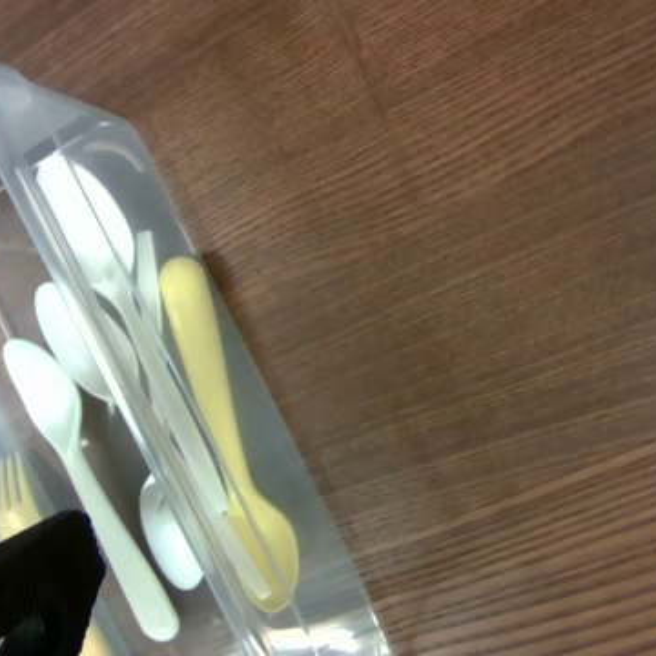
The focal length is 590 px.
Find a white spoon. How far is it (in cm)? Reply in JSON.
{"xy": [46, 389], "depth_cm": 26.8}
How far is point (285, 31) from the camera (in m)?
0.240
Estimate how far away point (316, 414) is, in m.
0.260
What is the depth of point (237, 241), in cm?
25.6
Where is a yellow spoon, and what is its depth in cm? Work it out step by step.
Position in the image: (188, 299)
Endpoints: (181, 258), (283, 605)
Span in the image = √((283 − 181)² + (605 − 258)²) = 362 px
Physical span ≈ 15.7 cm
Depth = focal length × physical span ÷ span in the image = 590 × 15.7 ÷ 362 = 25.6 cm
